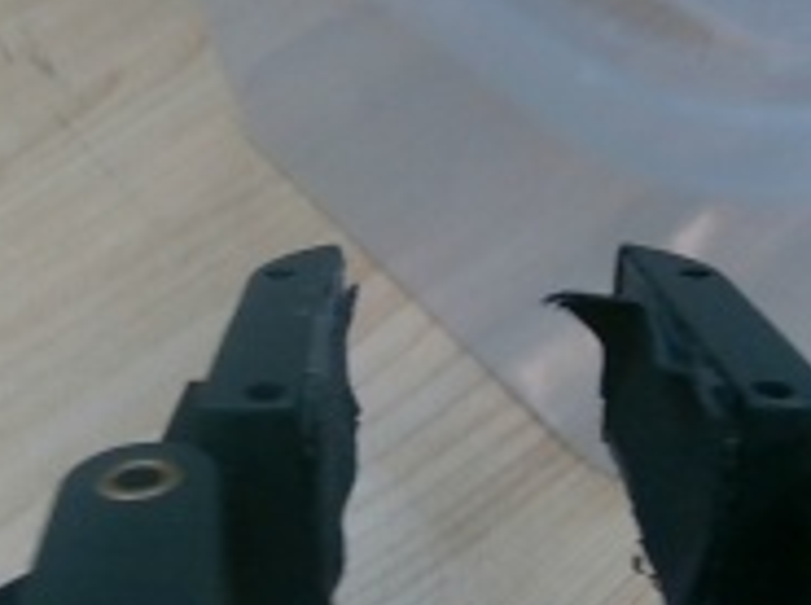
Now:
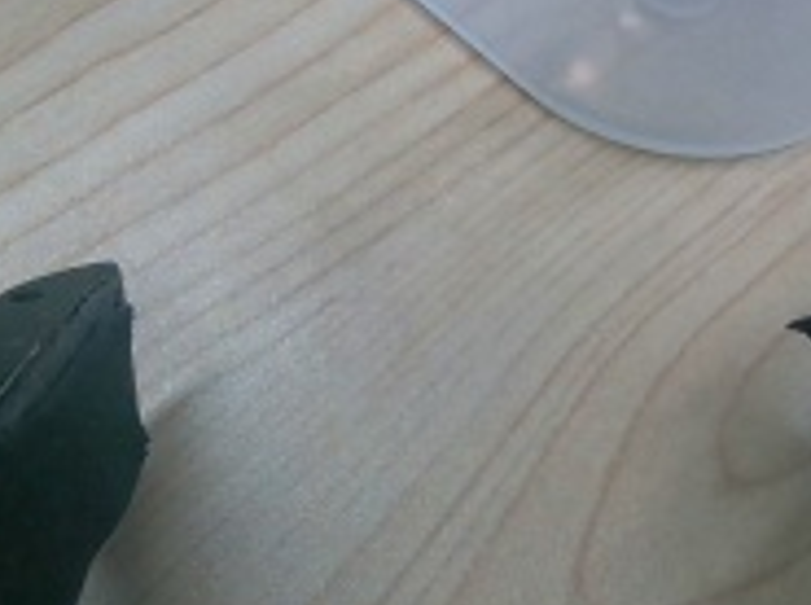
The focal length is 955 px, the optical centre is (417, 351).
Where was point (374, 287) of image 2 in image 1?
[470, 572]
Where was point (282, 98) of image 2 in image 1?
[416, 444]
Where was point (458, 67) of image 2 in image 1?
[523, 424]
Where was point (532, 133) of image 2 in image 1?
[569, 471]
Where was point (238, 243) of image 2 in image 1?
[388, 541]
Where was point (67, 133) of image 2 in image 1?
hidden
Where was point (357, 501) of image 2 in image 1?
out of view
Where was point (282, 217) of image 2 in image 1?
[415, 524]
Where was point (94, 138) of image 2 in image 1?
hidden
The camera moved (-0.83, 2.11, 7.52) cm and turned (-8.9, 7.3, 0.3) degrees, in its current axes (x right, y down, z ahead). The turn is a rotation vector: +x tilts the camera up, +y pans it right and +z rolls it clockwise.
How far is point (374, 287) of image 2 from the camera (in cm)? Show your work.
Match in image 1: (470, 572)
Lens distortion: small
With the camera's turn undone = (470, 572) rotated by (8.9, -7.3, -0.3) degrees = (349, 420)
Disparity in y = 420 - 287 = 133 px
Pixels from centre = 420 - 351 = 69 px
Depth = (focal length · move down - pixels from centre · move ahead) / disparity = (955 · 2.11 - 69 · 7.52) / 133 = (2015.05 - 518.88) / 133 = 1496.17 / 133 = 11.2 cm
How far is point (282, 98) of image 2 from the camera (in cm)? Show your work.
Match in image 1: (416, 444)
Lens distortion: small
With the camera's turn undone = (416, 444) rotated by (8.9, -7.3, -0.3) degrees = (294, 296)
Disparity in y = 296 - 98 = 198 px
Pixels from centre = 296 - 351 = -55 px
Depth = (focal length · move down - pixels from centre · move ahead) / disparity = (955 · 2.11 - (-55) · 7.52) / 198 = (2015.05 - (-413.6)) / 198 = 2428.65 / 198 = 12.3 cm
